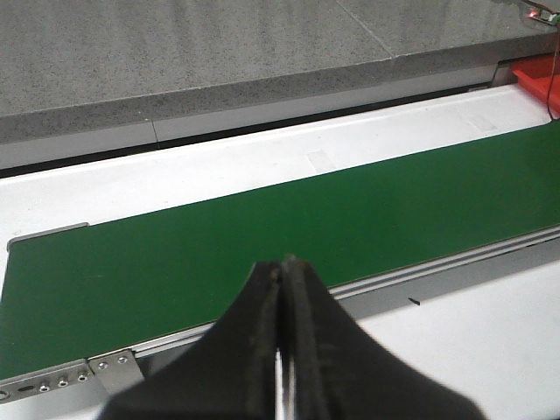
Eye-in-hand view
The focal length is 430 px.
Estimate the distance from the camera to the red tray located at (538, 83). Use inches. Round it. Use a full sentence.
From where the picture was taken, the red tray located at (538, 83) is about 28 inches away.
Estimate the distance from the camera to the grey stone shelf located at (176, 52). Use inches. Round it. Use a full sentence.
From where the picture was taken, the grey stone shelf located at (176, 52) is about 26 inches away.
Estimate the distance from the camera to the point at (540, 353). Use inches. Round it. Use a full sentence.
From where the picture was taken, the point at (540, 353) is about 16 inches away.
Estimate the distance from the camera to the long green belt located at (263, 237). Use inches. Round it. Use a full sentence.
From where the picture was taken, the long green belt located at (263, 237) is about 17 inches away.
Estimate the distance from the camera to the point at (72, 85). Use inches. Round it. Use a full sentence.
From where the picture was taken, the point at (72, 85) is about 24 inches away.
